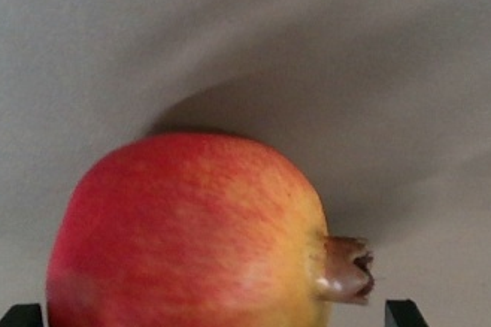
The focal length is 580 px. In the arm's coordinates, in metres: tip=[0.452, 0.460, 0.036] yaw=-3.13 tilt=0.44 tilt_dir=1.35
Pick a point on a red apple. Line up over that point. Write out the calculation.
Red apple: at (190, 279)
Where the gripper would land: (214, 311)
Error right in the picture ~ -0.001 m
Error up in the picture ~ 0.035 m
Picture right, in the arm's axes = (cos(yaw), sin(yaw)) = (cos(-3.13), sin(-3.13)) = (-1.000, -0.012)
Picture up, in the arm's axes = (-sin(yaw), cos(yaw)) = (0.012, -1.000)
Move = error right * picture right + error up * picture up = -0.001 * (-1.000, -0.012) + 0.035 * (0.012, -1.000) = (0.001, -0.035) m
Target = tip + move = (0.452, 0.460) + (0.001, -0.035) = (0.453, 0.425) m
Length of the move = sqrt(0.001**2 + (-0.035)**2) = 0.035 m
Lined up to begin with (within 0.02 m)? 0.035 >= 0.02, so no
